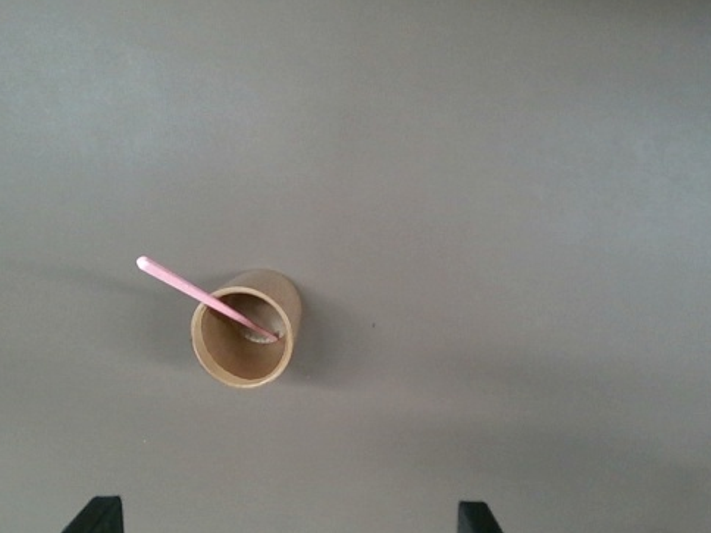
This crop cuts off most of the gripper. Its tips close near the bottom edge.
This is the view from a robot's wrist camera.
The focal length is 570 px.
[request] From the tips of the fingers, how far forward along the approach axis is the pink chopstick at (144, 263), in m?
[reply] Approx. 0.199m.
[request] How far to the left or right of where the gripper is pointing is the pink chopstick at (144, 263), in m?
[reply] 0.104m to the left.
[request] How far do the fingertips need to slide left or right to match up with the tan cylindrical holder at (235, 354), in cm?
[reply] 7.2cm to the left.
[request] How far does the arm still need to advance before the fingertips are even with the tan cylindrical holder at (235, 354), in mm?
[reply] Approx. 343mm.
